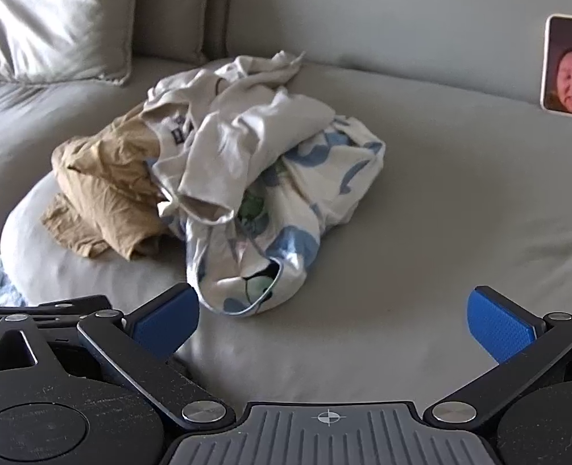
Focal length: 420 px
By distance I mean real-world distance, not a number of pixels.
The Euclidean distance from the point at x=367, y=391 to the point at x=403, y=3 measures 665 millimeters.
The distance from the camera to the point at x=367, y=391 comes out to 336 millimeters.
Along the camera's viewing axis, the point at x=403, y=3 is 675 millimeters out.
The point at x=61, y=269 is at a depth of 516 millimeters.
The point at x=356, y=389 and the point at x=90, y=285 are 335 millimeters apart.
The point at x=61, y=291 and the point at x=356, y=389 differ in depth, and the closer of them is the point at x=356, y=389.
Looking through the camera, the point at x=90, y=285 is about 480 millimeters away.
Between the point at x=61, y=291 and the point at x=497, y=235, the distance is 541 millimeters.
